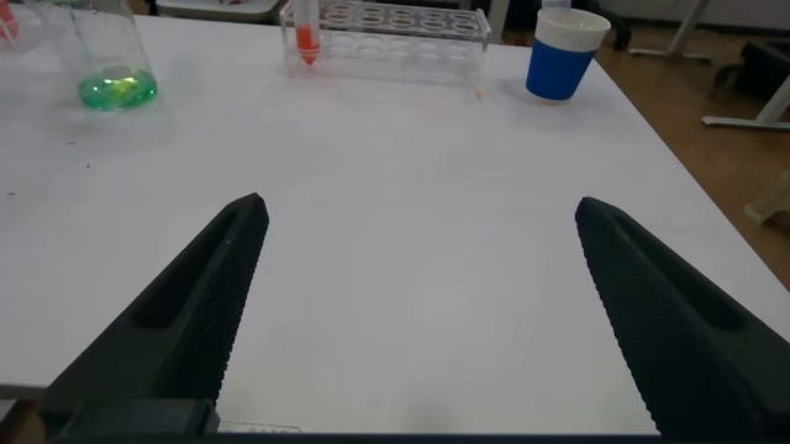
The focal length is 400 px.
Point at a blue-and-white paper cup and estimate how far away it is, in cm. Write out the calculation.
Pixel: (572, 30)
Edge pixels: (532, 48), (590, 59)
Span in pixels = √((590 - 532)² + (59 - 48)²) = 59 px
Physical span ≈ 6.4 cm
Depth = focal length × physical span / span in pixels = 400 × 6.4 / 59 = 43.4 cm
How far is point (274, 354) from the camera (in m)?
0.24
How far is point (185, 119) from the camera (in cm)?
41.0
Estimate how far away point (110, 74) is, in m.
0.39
